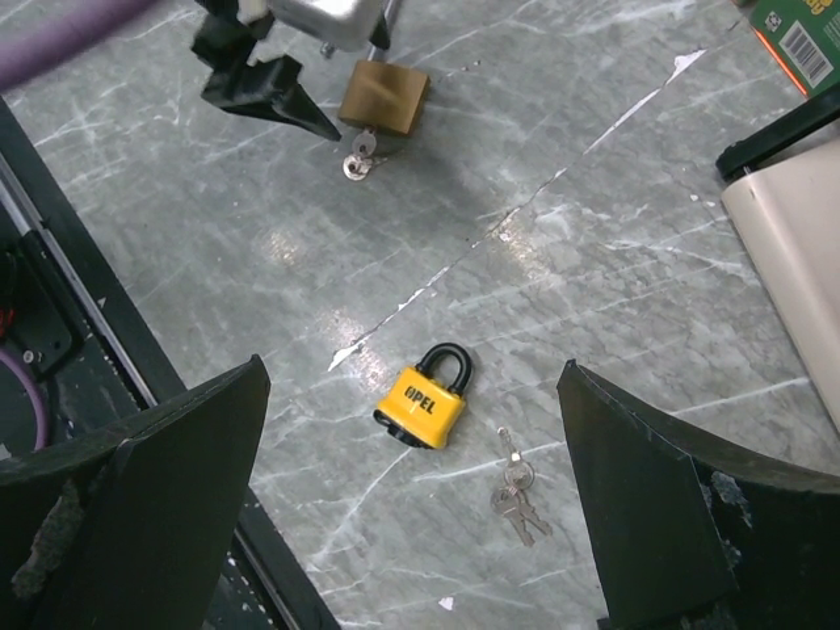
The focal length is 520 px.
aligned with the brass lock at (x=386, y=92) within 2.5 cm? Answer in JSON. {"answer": false}
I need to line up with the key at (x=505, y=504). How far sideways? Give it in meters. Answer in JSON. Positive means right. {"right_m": 0.054}
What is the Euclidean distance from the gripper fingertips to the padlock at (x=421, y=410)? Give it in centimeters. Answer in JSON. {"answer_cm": 17.8}
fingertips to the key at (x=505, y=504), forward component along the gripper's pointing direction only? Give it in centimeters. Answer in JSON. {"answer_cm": 3.6}
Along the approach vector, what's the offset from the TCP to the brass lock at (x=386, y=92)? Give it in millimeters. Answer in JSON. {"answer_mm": 267}
